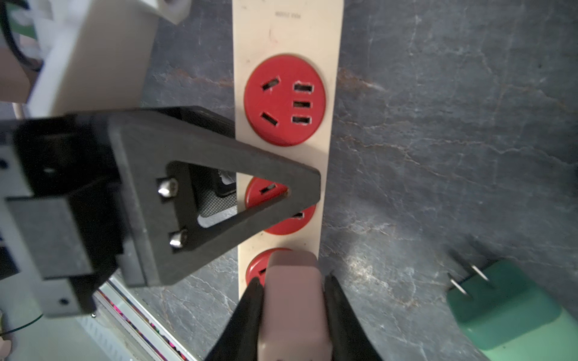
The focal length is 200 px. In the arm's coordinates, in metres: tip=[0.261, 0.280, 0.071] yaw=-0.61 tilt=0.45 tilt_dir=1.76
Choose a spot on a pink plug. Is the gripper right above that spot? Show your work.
Pink plug: at (294, 308)
Spot straight below the gripper: (317, 236)
Gap right in the picture: about 0.008 m (as if seen from straight overhead; perspective puts the point's pixel left of the landing spot)
Gap up in the picture: about 0.009 m (as if seen from straight overhead; perspective puts the point's pixel below the landing spot)
Picture right, in the arm's axes = (cos(yaw), sin(yaw)) = (cos(-0.61), sin(-0.61)) = (0.820, -0.573)
Picture up, in the arm's axes = (-sin(yaw), cos(yaw)) = (0.573, 0.820)
Move = gap right * picture right + gap up * picture up = 0.008 * (0.820, -0.573) + 0.009 * (0.573, 0.820) = (0.012, 0.003) m
New position = tip + move = (0.261, 0.280) + (0.012, 0.003) = (0.273, 0.283) m
Length of the move = sqrt(0.012^2 + 0.003^2) = 0.012 m
Lined up (within 0.02 m)? 0.012 < 0.02, so yes
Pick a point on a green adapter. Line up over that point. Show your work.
Green adapter: at (506, 313)
Spot straight below the gripper: (317, 236)
Gap right in the picture: about 0.098 m
Gap up in the picture: about -0.012 m
Picture right, in the arm's axes = (cos(yaw), sin(yaw)) = (cos(-0.61), sin(-0.61)) = (0.820, -0.573)
Picture up, in the arm's axes = (-sin(yaw), cos(yaw)) = (0.573, 0.820)
Move = gap right * picture right + gap up * picture up = 0.098 * (0.820, -0.573) + (-0.012) * (0.573, 0.820) = (0.073, -0.066) m
New position = tip + move = (0.261, 0.280) + (0.073, -0.066) = (0.334, 0.214) m
Length of the move = sqrt(0.073^2 + (-0.066)^2) = 0.098 m
Lined up to begin with (within 0.02 m)? 0.098 >= 0.02, so no
